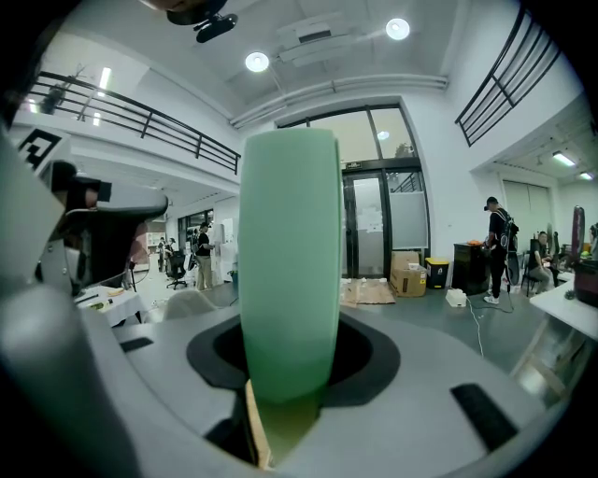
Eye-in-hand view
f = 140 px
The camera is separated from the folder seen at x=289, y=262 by 9 centimetres.
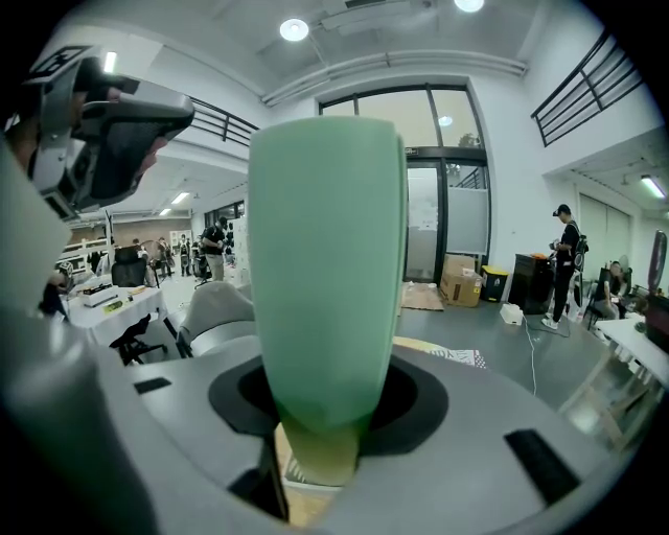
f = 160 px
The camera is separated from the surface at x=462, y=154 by 198 centimetres.
